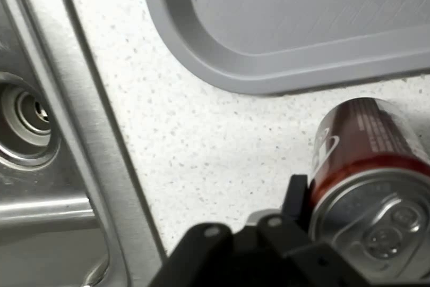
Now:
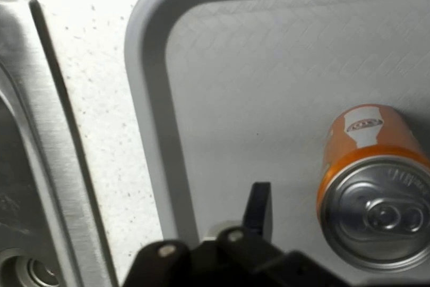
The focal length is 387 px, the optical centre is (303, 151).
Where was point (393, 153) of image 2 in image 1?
moved
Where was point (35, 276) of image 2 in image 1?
[22, 116]
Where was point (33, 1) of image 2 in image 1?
out of view
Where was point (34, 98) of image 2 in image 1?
out of view
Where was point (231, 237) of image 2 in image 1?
on the gripper
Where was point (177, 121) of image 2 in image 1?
out of view
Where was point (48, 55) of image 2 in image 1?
out of view
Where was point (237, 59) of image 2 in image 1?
out of view
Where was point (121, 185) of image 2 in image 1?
out of view
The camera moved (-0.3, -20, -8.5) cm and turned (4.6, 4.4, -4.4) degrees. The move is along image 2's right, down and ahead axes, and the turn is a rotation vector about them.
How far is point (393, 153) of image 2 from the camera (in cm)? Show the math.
In image 1: it moved, so can't triangulate
Depth by eye ≈ 15.6 cm
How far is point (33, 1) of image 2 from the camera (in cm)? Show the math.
In image 1: out of view, so can't triangulate
Depth by eye ≈ 25.2 cm
